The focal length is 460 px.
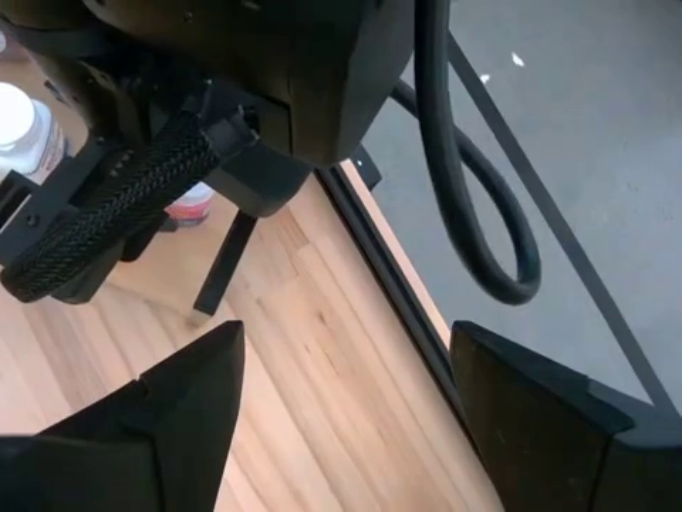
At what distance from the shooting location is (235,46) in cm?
8.7

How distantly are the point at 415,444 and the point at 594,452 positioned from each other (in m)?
0.388

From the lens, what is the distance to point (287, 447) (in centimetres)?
38.7

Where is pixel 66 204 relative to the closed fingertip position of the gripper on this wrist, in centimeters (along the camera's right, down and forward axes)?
(-10.7, -3.9, 5.8)

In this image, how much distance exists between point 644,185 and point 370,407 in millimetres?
1812

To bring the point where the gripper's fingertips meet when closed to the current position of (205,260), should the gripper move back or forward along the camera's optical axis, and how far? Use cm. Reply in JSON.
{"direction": "forward", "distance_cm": 24.1}

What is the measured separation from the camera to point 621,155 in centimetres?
179.2

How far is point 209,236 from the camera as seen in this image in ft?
1.168

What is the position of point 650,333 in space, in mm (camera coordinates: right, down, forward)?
(1070, 270, 1671)

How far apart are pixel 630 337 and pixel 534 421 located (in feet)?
6.061

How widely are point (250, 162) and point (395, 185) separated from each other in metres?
1.343

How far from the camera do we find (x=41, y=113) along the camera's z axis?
0.884 feet

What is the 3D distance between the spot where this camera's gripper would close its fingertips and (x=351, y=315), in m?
0.321

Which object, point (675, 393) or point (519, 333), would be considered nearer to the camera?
point (519, 333)

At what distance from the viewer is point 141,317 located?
1.212 ft

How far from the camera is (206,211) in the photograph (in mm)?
345

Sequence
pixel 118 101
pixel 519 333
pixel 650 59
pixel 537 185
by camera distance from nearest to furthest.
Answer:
1. pixel 118 101
2. pixel 519 333
3. pixel 537 185
4. pixel 650 59

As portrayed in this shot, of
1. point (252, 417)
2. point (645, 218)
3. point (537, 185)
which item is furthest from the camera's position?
point (645, 218)

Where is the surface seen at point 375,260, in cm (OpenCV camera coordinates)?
(3.1, 0.5, 43.1)

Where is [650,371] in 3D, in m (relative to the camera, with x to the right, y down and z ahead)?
(1.050, 0.395, 1.638)

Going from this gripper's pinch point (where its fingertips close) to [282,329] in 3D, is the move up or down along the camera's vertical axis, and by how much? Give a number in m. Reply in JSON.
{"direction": "down", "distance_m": 0.045}

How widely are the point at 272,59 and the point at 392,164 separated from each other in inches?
56.20

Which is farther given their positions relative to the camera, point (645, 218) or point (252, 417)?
point (645, 218)

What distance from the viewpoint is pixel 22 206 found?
0.545ft

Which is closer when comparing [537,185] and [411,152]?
[411,152]

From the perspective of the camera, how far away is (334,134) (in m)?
0.099
